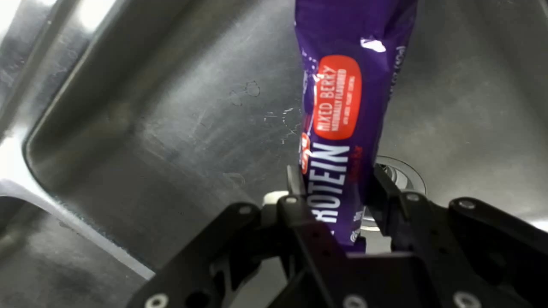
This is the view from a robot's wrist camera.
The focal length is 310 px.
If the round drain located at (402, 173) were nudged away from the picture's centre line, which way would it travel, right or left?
right
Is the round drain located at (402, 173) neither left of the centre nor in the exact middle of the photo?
yes
